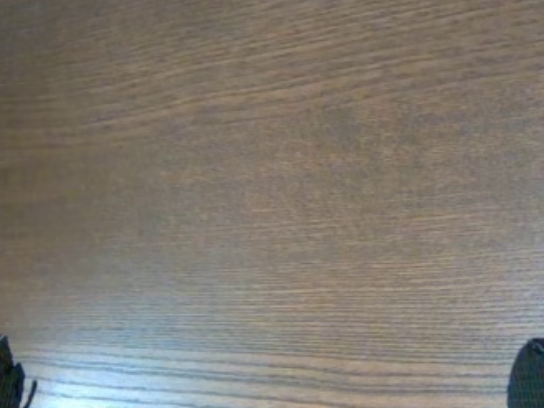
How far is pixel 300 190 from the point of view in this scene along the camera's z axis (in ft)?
0.972

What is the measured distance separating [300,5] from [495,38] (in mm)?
100

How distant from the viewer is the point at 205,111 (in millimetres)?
308

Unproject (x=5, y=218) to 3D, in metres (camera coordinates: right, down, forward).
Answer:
(-0.184, 0.010, 0.367)

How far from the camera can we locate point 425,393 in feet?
0.953

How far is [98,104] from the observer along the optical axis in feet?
1.084

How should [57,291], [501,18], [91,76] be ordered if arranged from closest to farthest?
[501,18]
[91,76]
[57,291]

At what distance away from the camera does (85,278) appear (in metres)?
0.352

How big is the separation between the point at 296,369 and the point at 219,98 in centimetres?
16.1

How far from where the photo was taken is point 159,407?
34.7cm

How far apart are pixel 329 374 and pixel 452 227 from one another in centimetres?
10.7

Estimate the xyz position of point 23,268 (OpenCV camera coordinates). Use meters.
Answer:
(-0.170, 0.044, 0.368)

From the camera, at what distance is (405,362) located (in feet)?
0.956

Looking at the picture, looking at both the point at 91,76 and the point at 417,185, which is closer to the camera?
the point at 417,185

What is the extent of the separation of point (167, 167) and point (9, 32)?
0.483 ft

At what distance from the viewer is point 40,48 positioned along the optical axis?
339 millimetres

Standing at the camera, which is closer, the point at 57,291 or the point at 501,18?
the point at 501,18

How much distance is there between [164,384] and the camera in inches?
13.50

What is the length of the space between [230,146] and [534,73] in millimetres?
160

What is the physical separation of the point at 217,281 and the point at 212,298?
0.43 inches

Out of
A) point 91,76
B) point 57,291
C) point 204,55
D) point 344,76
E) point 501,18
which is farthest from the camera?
point 57,291

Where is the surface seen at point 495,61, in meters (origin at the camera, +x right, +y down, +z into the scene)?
(0.108, -0.069, 0.256)

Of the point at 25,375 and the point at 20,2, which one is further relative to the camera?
the point at 25,375
